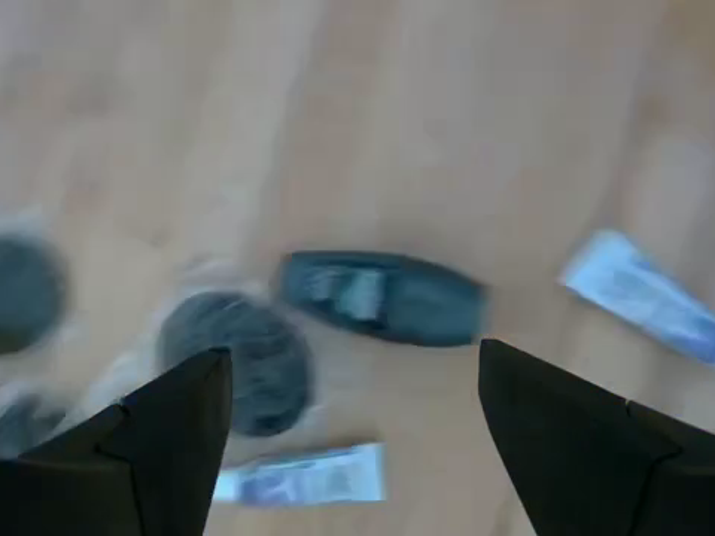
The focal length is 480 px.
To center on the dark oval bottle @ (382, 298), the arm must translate right.
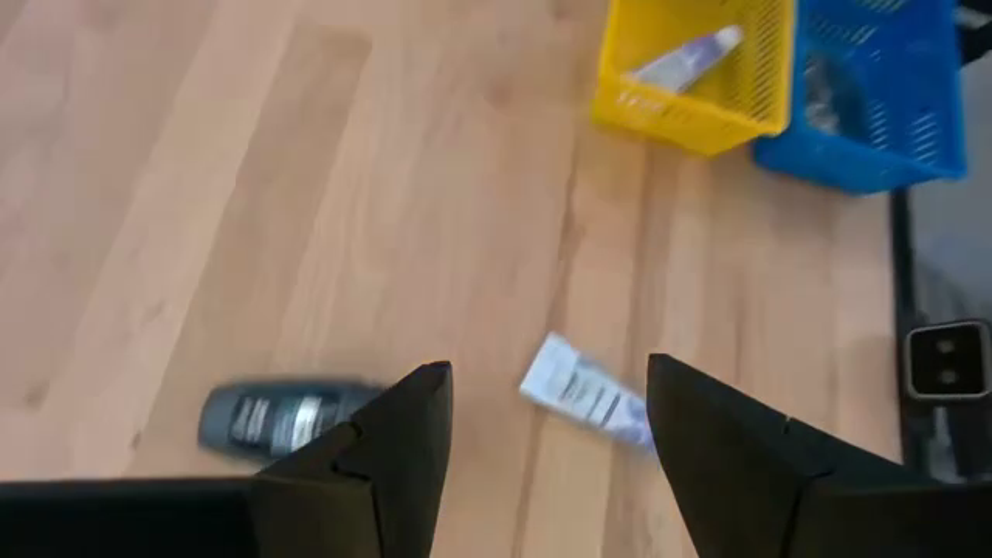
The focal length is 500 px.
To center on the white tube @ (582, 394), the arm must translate right.
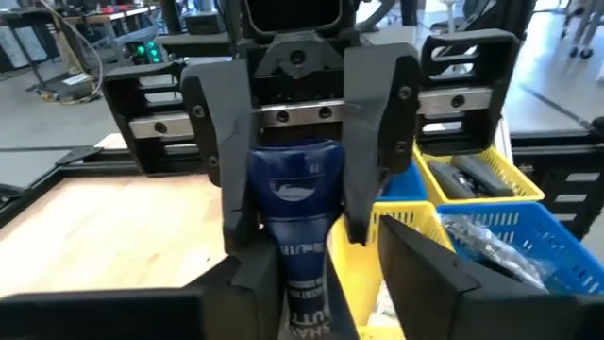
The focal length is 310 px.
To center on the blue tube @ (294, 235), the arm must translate left.
